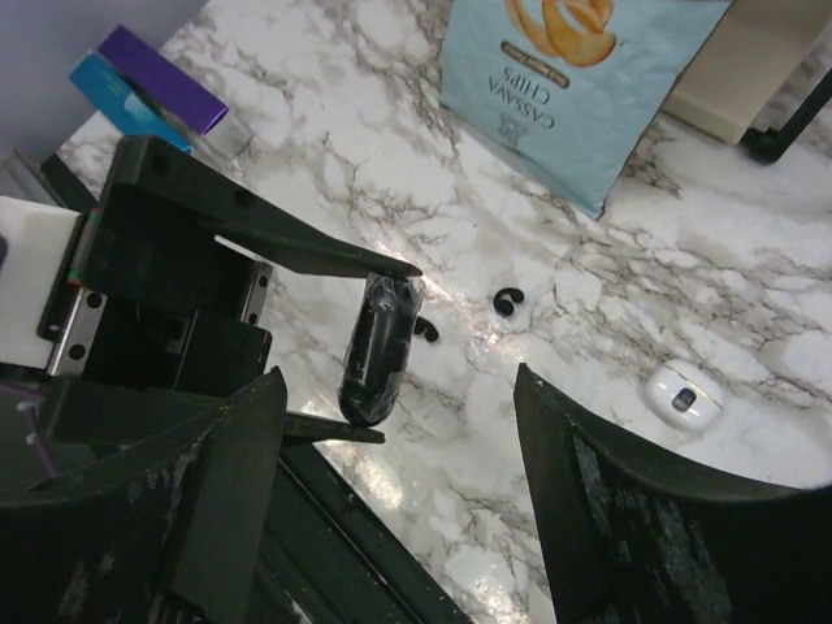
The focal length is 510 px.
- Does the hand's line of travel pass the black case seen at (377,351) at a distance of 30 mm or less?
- No
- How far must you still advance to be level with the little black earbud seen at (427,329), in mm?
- 194 mm
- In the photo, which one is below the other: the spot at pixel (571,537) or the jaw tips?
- The spot at pixel (571,537)
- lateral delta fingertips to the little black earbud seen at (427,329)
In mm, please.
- 14 mm to the right
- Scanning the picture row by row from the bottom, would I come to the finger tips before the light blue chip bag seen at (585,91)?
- Yes
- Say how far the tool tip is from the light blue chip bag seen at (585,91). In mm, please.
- 307 mm
